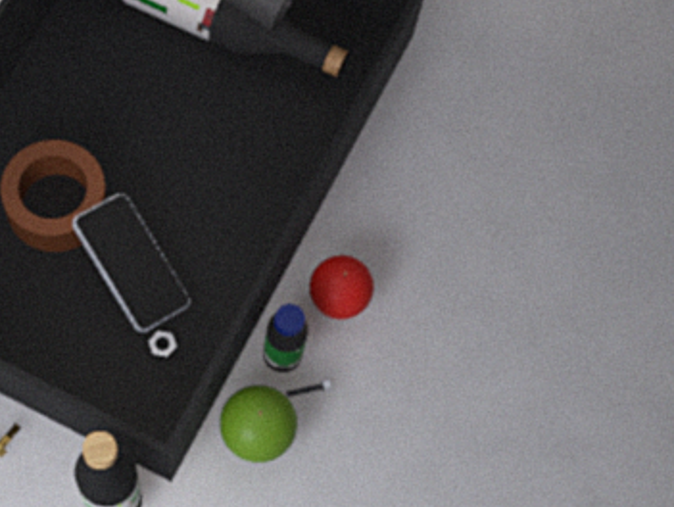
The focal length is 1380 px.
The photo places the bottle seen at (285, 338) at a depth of 1.40 m.
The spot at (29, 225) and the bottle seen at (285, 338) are 0.31 m apart.
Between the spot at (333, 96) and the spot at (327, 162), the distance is 0.18 m.
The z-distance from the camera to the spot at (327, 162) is 1.45 m.
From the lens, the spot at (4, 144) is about 1.55 m away.
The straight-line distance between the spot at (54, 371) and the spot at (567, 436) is 0.55 m.
